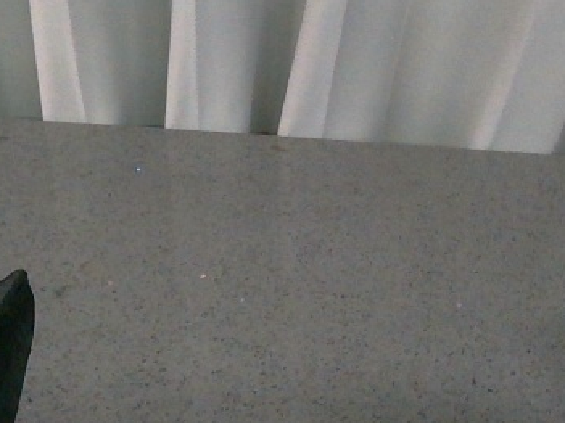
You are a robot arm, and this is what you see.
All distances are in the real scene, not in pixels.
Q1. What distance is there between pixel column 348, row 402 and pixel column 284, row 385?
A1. 4 cm

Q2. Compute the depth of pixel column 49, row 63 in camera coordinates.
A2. 61 cm

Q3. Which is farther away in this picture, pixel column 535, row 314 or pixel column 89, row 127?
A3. Pixel column 89, row 127

